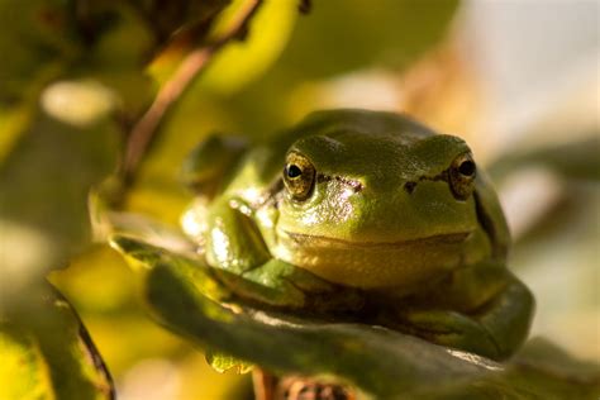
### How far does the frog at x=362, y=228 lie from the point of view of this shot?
9.5 cm

